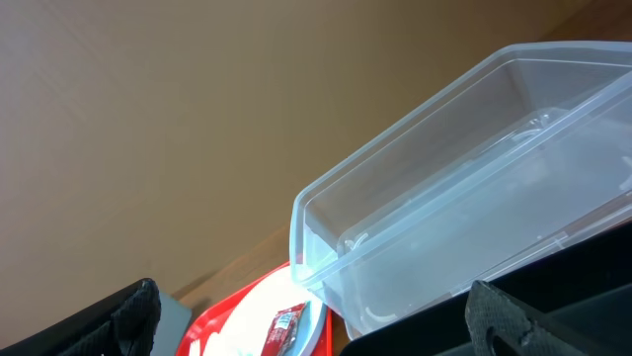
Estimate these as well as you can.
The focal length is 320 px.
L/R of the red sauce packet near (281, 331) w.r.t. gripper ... left
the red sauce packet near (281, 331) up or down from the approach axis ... down
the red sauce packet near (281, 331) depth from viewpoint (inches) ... 15
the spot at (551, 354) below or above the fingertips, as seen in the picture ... below
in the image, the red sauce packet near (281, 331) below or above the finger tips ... below
